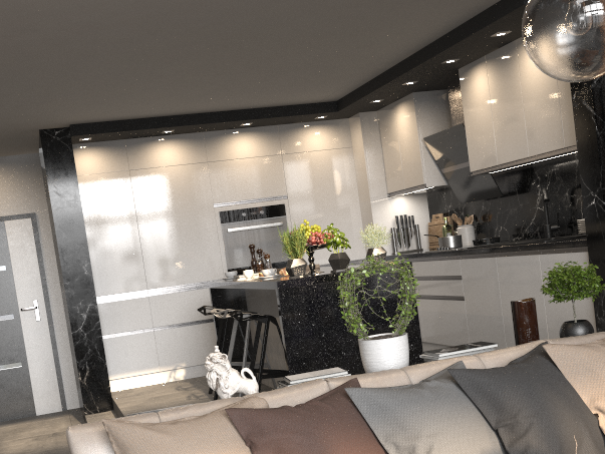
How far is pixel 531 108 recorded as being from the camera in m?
6.09

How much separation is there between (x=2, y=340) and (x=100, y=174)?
6.90ft

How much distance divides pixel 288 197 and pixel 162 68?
9.36 feet

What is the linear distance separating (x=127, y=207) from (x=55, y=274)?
4.55 feet

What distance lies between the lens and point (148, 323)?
8.21m

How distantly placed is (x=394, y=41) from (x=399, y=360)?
3125 mm

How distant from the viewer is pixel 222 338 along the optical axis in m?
7.44

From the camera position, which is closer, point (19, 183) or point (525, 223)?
point (525, 223)

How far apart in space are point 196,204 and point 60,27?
12.3 feet

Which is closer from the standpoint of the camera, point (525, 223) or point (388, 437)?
point (388, 437)

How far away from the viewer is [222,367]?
11.5ft

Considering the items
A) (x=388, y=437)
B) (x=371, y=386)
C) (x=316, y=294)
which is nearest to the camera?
(x=388, y=437)

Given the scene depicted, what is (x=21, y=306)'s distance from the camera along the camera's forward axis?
8886 mm

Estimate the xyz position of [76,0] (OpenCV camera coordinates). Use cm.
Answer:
(-108, -107, 435)

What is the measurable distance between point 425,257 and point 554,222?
122 centimetres

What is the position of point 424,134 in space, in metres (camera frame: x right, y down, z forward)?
(1.08, -0.80, 7.86)

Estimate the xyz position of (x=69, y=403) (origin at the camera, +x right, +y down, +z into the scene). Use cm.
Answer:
(-242, 183, 897)

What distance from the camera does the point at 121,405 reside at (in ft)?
23.6

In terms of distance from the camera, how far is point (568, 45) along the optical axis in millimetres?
1853

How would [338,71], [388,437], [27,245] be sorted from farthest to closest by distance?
[27,245]
[338,71]
[388,437]

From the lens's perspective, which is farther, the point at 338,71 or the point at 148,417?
the point at 338,71

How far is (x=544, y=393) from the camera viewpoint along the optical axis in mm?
3157

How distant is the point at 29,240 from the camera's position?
8956 millimetres
